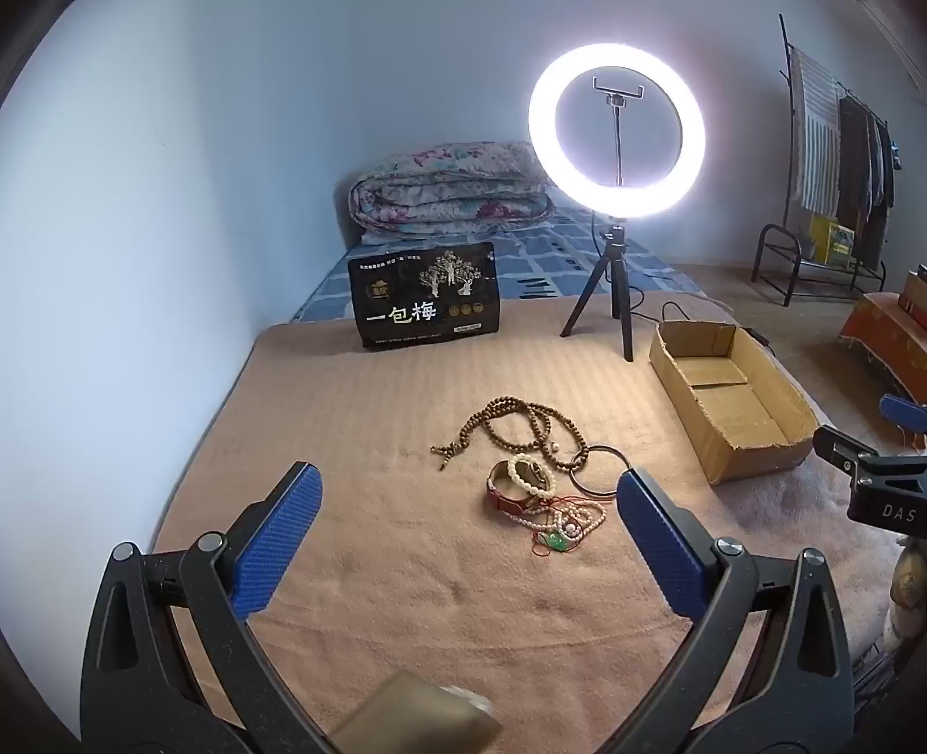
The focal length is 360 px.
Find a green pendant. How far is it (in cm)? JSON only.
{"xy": [556, 539], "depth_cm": 29.8}
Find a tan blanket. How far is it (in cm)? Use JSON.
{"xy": [377, 550], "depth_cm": 30.1}
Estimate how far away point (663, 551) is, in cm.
7.3
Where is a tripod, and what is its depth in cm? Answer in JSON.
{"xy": [617, 253], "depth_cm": 49.0}
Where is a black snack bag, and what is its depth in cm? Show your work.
Location: (426, 296)
Edge pixels: (352, 304), (499, 286)
Size in pixels = sqrt((499 - 352)^2 + (304 - 286)^2) = 148 px
Physical size ≈ 24.0 cm
Depth = focal length * physical size / size in pixels = 360 * 24.0 / 148 = 58.4 cm
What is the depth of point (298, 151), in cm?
77.1
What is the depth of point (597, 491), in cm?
33.5
